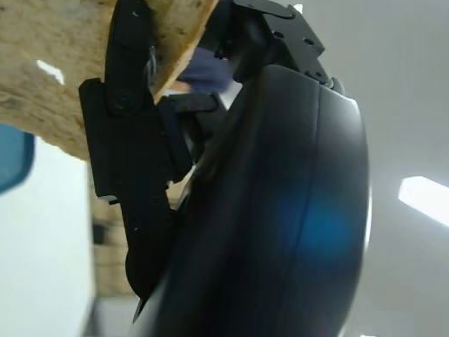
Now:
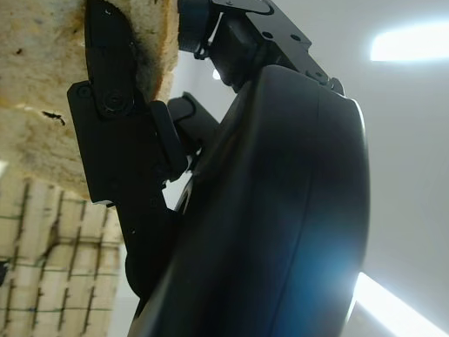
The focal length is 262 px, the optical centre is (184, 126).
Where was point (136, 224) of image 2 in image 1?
on the gripper
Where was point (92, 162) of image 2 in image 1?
on the gripper
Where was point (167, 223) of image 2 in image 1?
on the gripper
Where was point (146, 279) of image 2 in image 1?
on the gripper
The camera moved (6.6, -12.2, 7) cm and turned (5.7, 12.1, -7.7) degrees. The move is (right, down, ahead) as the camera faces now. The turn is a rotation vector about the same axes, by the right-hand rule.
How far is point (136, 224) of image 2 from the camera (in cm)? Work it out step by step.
Same point in image 1: it moves with the camera, so can't triangulate
Depth ~ 7.1 cm
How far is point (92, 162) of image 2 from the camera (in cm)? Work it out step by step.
Same point in image 1: it moves with the camera, so can't triangulate
Depth ~ 7.5 cm
